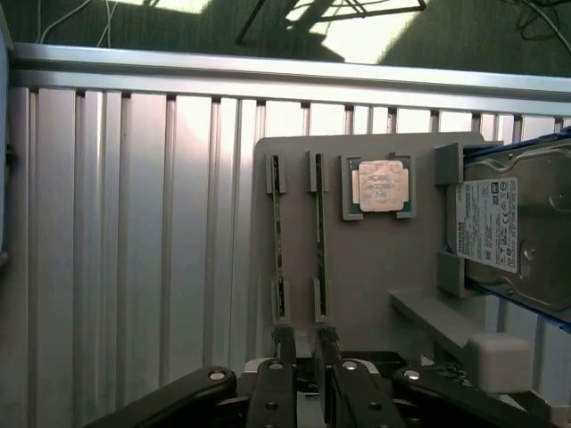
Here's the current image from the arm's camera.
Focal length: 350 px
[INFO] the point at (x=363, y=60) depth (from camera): 1145 mm
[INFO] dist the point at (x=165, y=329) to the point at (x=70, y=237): 118 mm
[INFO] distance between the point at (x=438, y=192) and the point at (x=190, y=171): 224 mm
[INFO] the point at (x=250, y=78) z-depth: 314 mm
